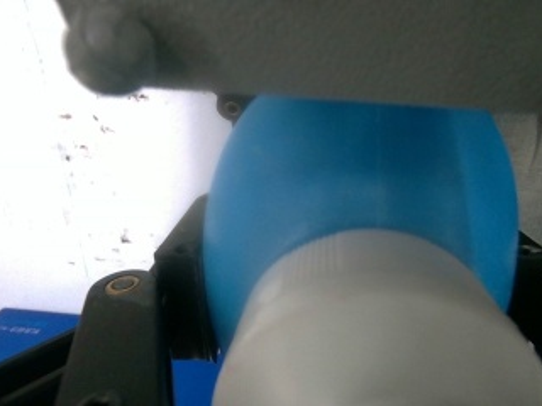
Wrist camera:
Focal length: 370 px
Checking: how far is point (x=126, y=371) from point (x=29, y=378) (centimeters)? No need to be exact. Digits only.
3
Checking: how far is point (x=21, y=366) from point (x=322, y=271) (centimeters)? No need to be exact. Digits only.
7
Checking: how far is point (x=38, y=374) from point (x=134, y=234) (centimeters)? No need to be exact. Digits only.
23
